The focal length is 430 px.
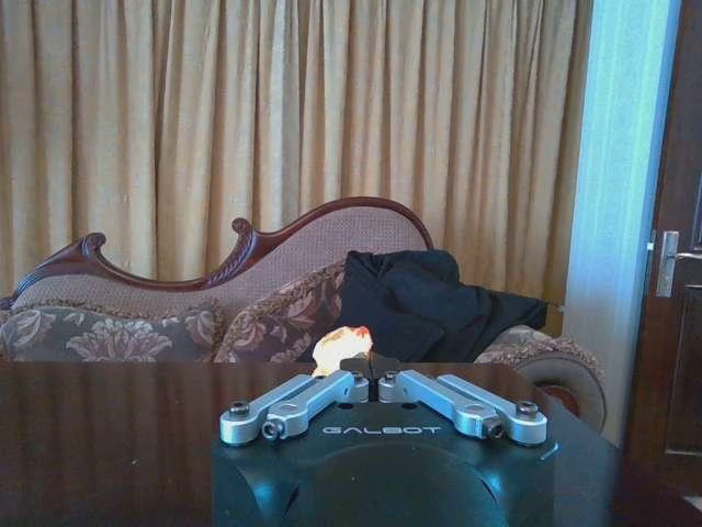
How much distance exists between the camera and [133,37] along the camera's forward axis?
2.004m

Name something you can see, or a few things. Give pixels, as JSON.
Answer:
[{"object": "scrap", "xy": [341, 347]}]

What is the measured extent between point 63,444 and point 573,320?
81.94 inches

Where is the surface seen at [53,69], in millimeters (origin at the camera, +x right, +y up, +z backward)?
(-1374, 916, -1975)

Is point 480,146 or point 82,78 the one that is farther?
point 480,146

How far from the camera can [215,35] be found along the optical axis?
2.054 m

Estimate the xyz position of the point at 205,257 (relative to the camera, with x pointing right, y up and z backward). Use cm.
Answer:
(-72.6, 4.3, -218.9)

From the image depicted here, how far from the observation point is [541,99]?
7.708ft

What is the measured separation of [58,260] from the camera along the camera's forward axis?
5.268ft

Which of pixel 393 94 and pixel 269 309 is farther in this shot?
pixel 393 94

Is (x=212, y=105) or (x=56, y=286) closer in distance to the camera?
(x=56, y=286)

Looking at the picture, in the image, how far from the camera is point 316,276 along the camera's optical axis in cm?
150.2

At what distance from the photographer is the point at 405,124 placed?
2.240 m

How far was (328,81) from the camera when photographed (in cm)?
216.4

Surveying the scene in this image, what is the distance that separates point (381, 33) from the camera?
7.136ft

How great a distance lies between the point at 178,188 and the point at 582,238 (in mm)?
1955

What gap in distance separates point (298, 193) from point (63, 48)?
127.4 cm

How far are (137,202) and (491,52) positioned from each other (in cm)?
200.3
